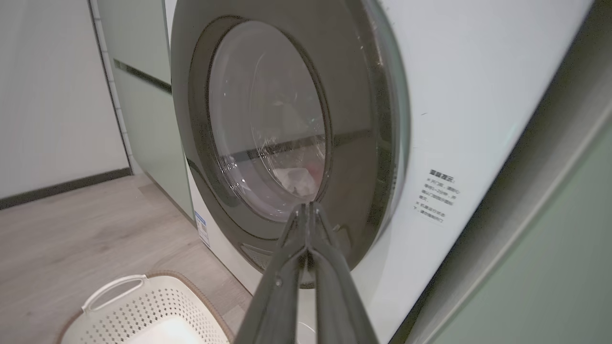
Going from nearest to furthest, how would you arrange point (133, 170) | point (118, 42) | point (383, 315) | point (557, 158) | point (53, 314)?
point (557, 158), point (383, 315), point (53, 314), point (118, 42), point (133, 170)

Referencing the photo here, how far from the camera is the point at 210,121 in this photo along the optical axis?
18.35 inches

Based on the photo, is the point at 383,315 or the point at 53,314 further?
the point at 53,314

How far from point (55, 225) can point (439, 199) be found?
1168mm

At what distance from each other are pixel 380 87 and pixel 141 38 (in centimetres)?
65.1

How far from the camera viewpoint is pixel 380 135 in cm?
21.2

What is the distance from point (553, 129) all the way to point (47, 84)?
4.196 ft

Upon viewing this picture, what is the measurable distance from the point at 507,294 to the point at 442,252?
66 mm

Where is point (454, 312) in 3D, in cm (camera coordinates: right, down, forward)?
(16.5, 15.6, 25.3)

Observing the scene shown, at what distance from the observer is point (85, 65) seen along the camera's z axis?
2.695ft

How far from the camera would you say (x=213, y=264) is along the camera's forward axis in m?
0.733

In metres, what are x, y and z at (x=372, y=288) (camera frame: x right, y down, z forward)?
(0.089, 0.156, 0.310)

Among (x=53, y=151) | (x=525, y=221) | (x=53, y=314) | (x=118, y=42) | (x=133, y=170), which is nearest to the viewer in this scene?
(x=525, y=221)

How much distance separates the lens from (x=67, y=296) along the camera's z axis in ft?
1.891

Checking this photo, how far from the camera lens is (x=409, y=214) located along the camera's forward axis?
24.4 cm

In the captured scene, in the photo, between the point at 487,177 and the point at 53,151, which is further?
the point at 53,151

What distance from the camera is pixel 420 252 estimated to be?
24.8 cm

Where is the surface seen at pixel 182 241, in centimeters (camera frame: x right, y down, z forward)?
(-42.7, 24.3, 80.2)

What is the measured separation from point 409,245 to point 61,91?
1.206 metres

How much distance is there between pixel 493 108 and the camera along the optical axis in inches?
6.78

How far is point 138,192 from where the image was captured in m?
1.008

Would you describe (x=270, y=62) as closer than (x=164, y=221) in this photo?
Yes

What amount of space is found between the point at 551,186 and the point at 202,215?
0.695 metres
